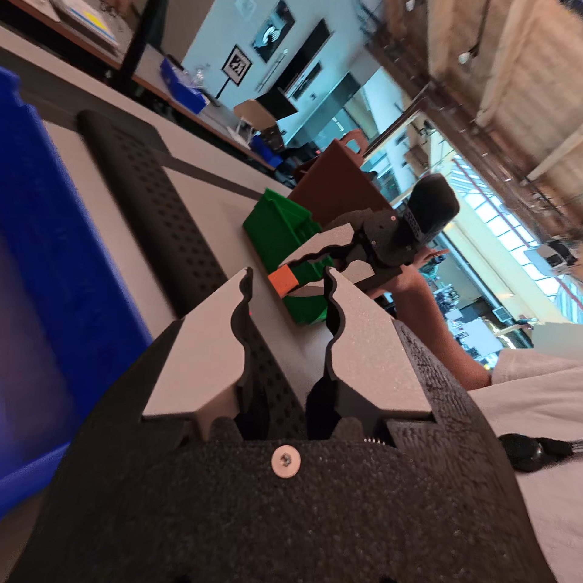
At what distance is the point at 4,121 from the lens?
20.0 centimetres

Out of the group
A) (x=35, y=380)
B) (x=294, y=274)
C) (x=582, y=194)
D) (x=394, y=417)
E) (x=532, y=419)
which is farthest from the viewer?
(x=582, y=194)

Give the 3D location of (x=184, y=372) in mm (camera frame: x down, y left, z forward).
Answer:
(24, 32, 73)

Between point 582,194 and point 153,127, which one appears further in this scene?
point 582,194

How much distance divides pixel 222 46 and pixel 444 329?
5.647m

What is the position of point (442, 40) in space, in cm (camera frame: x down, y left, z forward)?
(-383.2, -231.1, 373.5)

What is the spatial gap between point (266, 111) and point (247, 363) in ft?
8.085

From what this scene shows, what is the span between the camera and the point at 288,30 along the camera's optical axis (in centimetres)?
426.2

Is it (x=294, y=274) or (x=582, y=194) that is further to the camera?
(x=582, y=194)

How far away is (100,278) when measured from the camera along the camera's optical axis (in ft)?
0.547

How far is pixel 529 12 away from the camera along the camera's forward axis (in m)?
2.392

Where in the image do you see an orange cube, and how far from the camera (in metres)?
(281,280), 0.270 metres

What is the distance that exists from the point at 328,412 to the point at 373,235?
23.7cm

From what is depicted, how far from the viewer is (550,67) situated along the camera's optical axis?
273.0 centimetres

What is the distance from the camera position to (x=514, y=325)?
485.2cm

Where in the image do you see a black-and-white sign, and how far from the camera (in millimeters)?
(236, 65), 2940 millimeters

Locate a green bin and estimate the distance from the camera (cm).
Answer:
[277, 233], 50.6 cm

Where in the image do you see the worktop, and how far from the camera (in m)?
[208, 195], 0.531 m

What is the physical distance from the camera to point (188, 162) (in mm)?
545

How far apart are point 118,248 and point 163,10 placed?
303.4cm

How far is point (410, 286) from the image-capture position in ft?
1.186
